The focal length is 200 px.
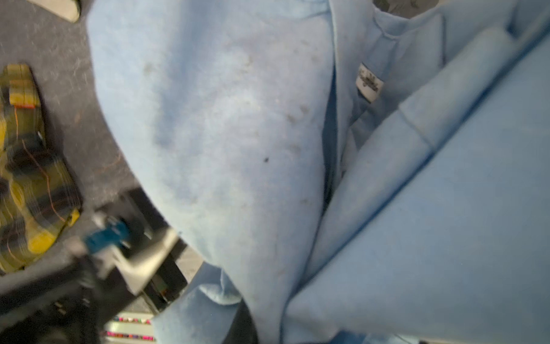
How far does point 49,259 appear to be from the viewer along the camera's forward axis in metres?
0.40

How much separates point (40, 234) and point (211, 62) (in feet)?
1.62

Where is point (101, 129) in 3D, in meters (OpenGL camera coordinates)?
(-0.307, 0.070, -0.349)

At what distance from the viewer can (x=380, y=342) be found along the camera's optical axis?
8.93 inches

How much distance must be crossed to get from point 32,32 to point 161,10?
0.55 metres

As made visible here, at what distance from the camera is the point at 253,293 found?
0.07m

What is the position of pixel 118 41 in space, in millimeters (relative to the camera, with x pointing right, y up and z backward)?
(-52, 40, -66)

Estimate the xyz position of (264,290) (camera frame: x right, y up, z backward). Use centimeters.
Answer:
(-0.4, -4.2, -7.8)

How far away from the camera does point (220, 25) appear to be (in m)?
0.07

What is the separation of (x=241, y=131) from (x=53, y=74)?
0.52m

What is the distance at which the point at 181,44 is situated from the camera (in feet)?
0.22

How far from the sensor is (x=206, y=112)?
2.69 inches

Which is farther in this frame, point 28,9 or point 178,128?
point 28,9

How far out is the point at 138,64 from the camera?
0.07 m

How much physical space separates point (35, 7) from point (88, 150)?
0.877 feet

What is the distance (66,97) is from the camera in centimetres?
36.0

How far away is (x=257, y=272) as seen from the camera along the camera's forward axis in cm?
8.0

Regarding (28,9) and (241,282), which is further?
(28,9)

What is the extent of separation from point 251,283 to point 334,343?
0.17m

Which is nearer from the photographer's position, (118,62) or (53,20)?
(118,62)

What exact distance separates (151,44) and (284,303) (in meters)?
0.10
